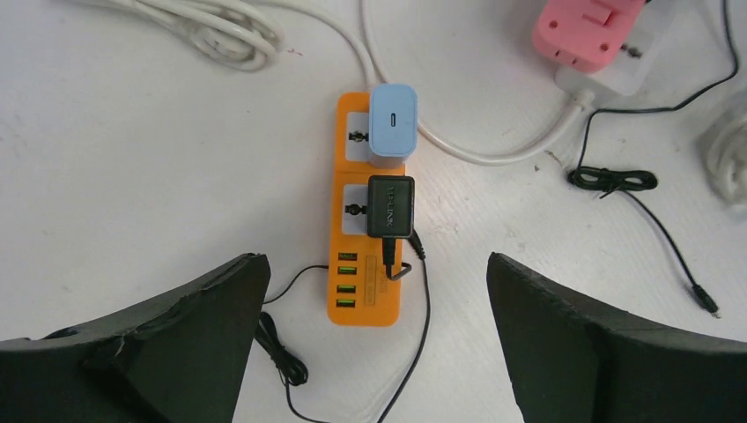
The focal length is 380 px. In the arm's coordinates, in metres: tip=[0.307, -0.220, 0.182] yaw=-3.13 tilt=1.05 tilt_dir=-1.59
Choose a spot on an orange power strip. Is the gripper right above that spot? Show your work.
Orange power strip: at (368, 291)
Where the gripper would land: (368, 272)
Error right in the image ≈ 0.001 m
Error up in the image ≈ -0.013 m
Image right, in the arm's axes = (cos(yaw), sin(yaw)) = (cos(-3.13), sin(-3.13)) = (-1.000, -0.012)
Image up, in the arm's axes = (-sin(yaw), cos(yaw)) = (0.012, -1.000)
Move = error right · image right + error up · image up = 0.001 · (-1.000, -0.012) + (-0.013) · (0.012, -1.000) = (-0.001, 0.013) m
Goal = tip + move = (0.307, -0.220) + (-0.001, 0.013) = (0.306, -0.207) m
Length of the move = √((-0.001)² + 0.013²) = 0.013 m
Lined up (within 0.02 m)? 0.013 < 0.02, so yes
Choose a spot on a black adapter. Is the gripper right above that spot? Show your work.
Black adapter: at (390, 204)
Where the gripper would land: (368, 272)
Error right in the image ≈ 0.011 m
Error up in the image ≈ 0.035 m
Image right, in the arm's axes = (cos(yaw), sin(yaw)) = (cos(-3.13), sin(-3.13)) = (-1.000, -0.012)
Image up, in the arm's axes = (-sin(yaw), cos(yaw)) = (0.012, -1.000)
Move = error right · image right + error up · image up = 0.011 · (-1.000, -0.012) + 0.035 · (0.012, -1.000) = (-0.011, -0.035) m
Goal = tip + move = (0.307, -0.220) + (-0.011, -0.035) = (0.296, -0.255) m
Length of the move = √((-0.011)² + (-0.035)²) = 0.037 m
Lined up (within 0.02 m)? 0.037 ≥ 0.02, so no
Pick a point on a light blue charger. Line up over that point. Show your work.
Light blue charger: at (392, 123)
Where the gripper would land: (368, 272)
Error right in the image ≈ 0.012 m
Error up in the image ≈ 0.083 m
Image right, in the arm's axes = (cos(yaw), sin(yaw)) = (cos(-3.13), sin(-3.13)) = (-1.000, -0.012)
Image up, in the arm's axes = (-sin(yaw), cos(yaw)) = (0.012, -1.000)
Move = error right · image right + error up · image up = 0.012 · (-1.000, -0.012) + 0.083 · (0.012, -1.000) = (-0.011, -0.083) m
Goal = tip + move = (0.307, -0.220) + (-0.011, -0.083) = (0.296, -0.303) m
Length of the move = √((-0.011)² + (-0.083)²) = 0.084 m
Lined up to begin with (within 0.02 m)? 0.084 ≥ 0.02, so no
